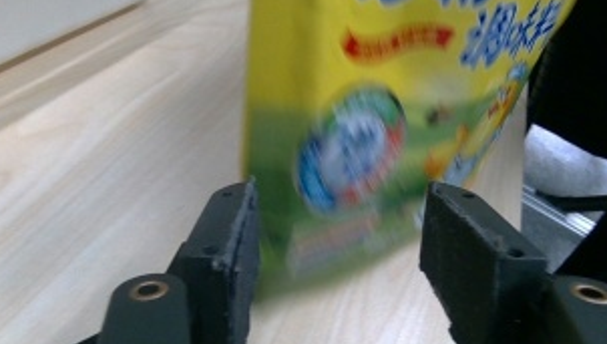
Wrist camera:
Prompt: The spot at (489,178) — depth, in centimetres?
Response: 29.1

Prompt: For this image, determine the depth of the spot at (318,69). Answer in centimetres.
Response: 12.6

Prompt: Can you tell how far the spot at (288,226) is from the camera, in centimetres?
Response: 15.6

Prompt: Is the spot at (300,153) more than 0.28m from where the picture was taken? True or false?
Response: false

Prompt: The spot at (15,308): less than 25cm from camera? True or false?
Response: true

